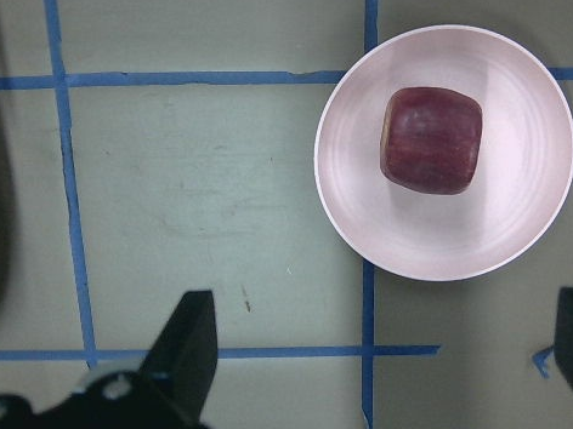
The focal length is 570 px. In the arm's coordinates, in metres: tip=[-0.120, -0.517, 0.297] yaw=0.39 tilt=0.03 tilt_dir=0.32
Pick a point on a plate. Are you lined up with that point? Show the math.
Plate: at (424, 236)
Going straight down, the gripper lands at: (354, 139)
Offset right in the picture ≈ 0.054 m
Offset up in the picture ≈ -0.081 m
Picture right, in the arm's axes = (cos(yaw), sin(yaw)) = (cos(0.39), sin(0.39)) = (0.925, 0.380)
Picture up, in the arm's axes = (-sin(yaw), cos(yaw)) = (-0.380, 0.925)
Move = offset right · picture right + offset up · picture up = 0.054 · (0.925, 0.380) + (-0.081) · (-0.380, 0.925) = (0.081, -0.054) m
New position = tip + move = (-0.120, -0.517) + (0.081, -0.054) = (-0.039, -0.571) m
Length of the move = √(0.081² + (-0.054)²) = 0.097 m
Lined up (within 0.02 m)? 0.097 ≥ 0.02, so no
